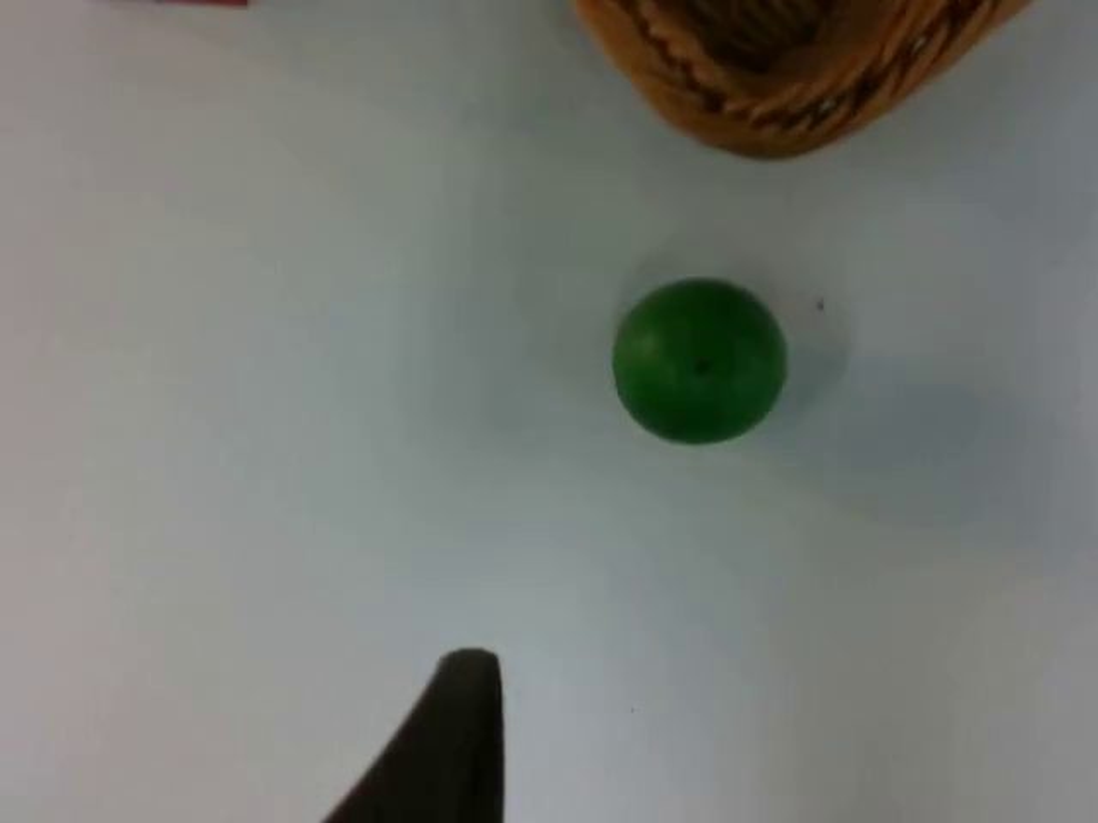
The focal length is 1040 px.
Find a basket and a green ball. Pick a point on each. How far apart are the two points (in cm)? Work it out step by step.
Basket: pixel (767, 84), depth: about 23.2 cm
Green ball: pixel (699, 350), depth: about 24.9 cm
Gap in the image plane: about 5.8 cm
Depth gap = 24.9 - 23.2 = 1.7 cm
Total distance = sqrt(gap in the image plane^2 + depth gap^2) = sqrt(5.8^2 + 1.7^2) = 6.0 cm
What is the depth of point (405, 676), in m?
0.298
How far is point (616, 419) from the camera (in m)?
0.291
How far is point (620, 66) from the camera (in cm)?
22.6
